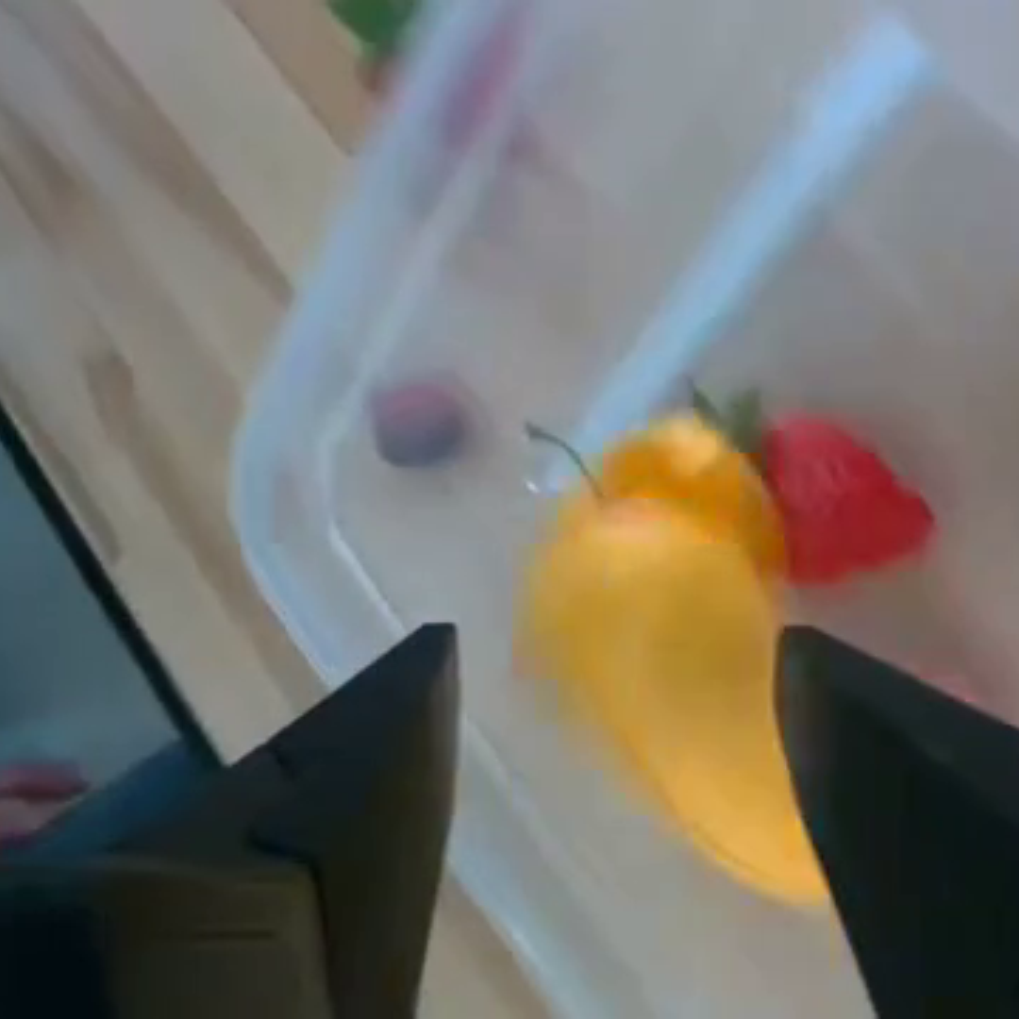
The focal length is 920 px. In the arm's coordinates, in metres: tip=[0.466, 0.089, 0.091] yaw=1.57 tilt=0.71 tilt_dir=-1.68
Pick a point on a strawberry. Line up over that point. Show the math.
Strawberry: pixel (856, 519)
Where the gripper would land: (932, 502)
Gap right in the picture ≈ -0.012 m
Gap up in the picture ≈ -0.004 m
Picture right, in the arm's axes = (cos(yaw), sin(yaw)) = (cos(1.57), sin(1.57)) = (0.001, 1.000)
Picture up, in the arm's axes = (-sin(yaw), cos(yaw)) = (-1.000, 0.001)
Move = gap right × picture right + gap up × picture up = -0.012 × (0.001, 1.000) + (-0.004) × (-1.000, 0.001) = (0.004, -0.012) m
Goal = tip + move = (0.466, 0.089) + (0.004, -0.012) = (0.470, 0.077) m
Length of the move = √(0.004² + (-0.012)²) = 0.013 m
Lined up before moving (within 0.02 m)? 0.013 < 0.02, so yes
